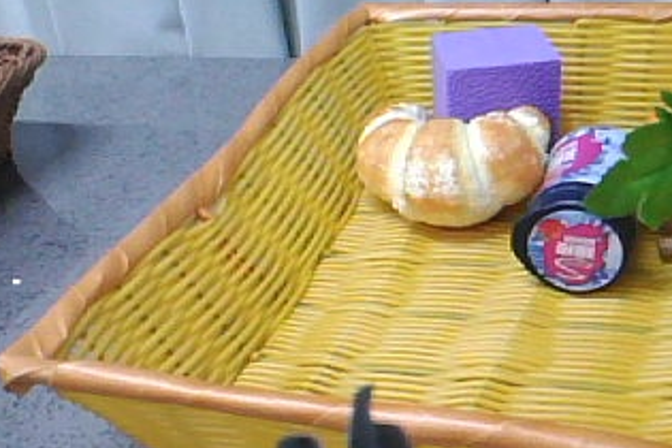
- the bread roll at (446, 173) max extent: 9.1 cm
